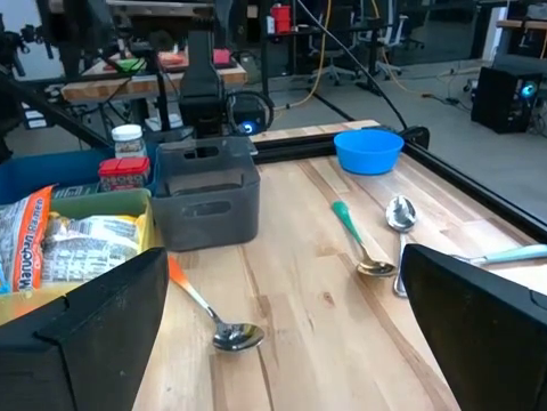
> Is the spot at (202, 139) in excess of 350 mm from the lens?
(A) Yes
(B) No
(A) Yes
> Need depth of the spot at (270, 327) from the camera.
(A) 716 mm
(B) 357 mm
(B) 357 mm
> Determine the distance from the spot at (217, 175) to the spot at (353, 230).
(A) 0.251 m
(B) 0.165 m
(A) 0.251 m
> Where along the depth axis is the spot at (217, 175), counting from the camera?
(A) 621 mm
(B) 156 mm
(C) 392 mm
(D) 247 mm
(A) 621 mm
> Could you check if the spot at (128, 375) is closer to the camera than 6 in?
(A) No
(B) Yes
(B) Yes
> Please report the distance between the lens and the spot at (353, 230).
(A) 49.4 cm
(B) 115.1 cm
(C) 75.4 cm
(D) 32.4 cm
(A) 49.4 cm
